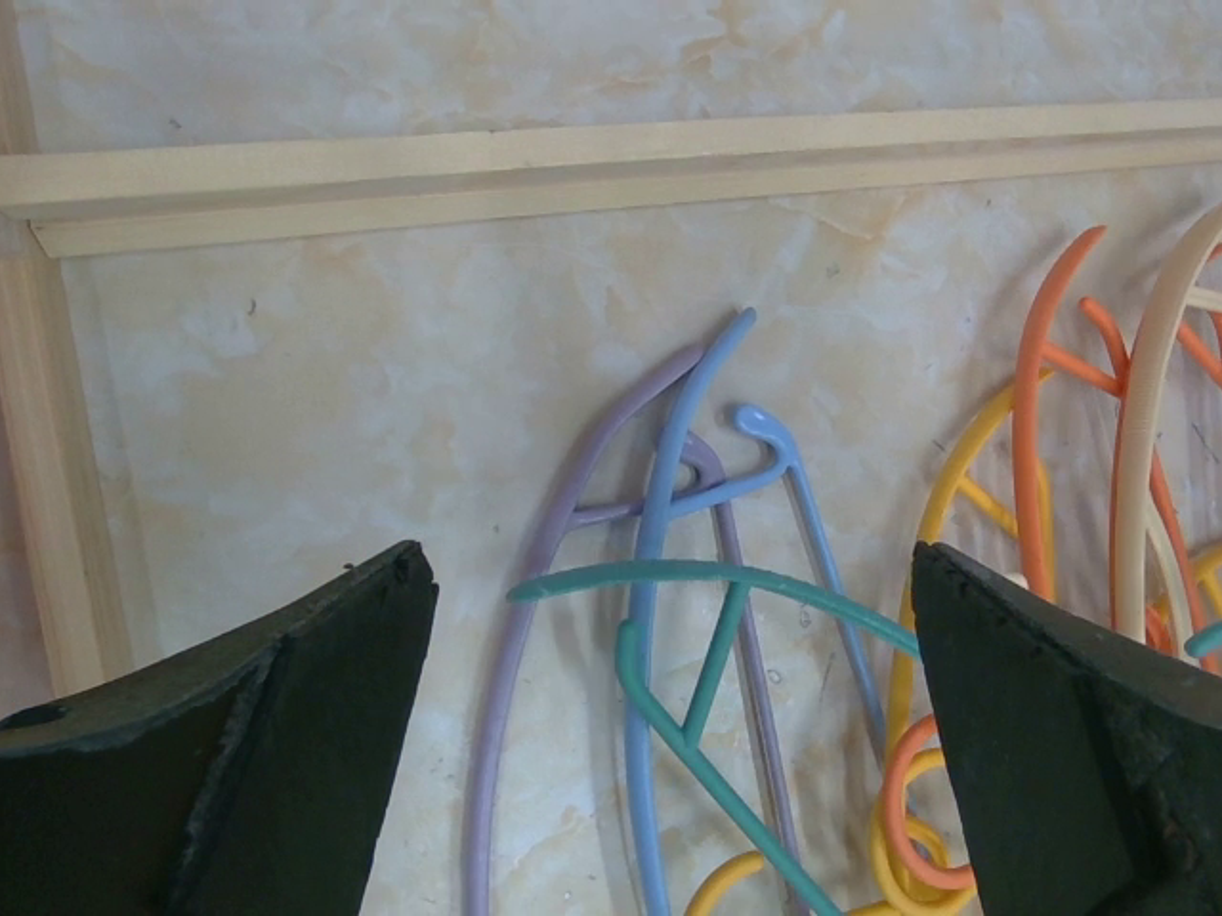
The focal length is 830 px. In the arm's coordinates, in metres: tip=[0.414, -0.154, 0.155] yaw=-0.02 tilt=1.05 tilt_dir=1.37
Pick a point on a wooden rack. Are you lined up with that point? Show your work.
Wooden rack: at (29, 208)
Going straight down, the gripper lands at: (552, 573)
Gap right in the picture ≈ -0.141 m
Gap up in the picture ≈ 0.088 m
Picture right, in the arm's axes = (cos(yaw), sin(yaw)) = (cos(-0.02), sin(-0.02)) = (1.000, -0.020)
Picture up, in the arm's axes = (-sin(yaw), cos(yaw)) = (0.020, 1.000)
Move = gap right · picture right + gap up · picture up = -0.141 · (1.000, -0.020) + 0.088 · (0.020, 1.000) = (-0.139, 0.091) m
New position = tip + move = (0.414, -0.154) + (-0.139, 0.091) = (0.275, -0.063) m
Length of the move = √((-0.139)² + 0.091²) = 0.166 m
Lined up (within 0.02 m)? 0.166 ≥ 0.02, so no
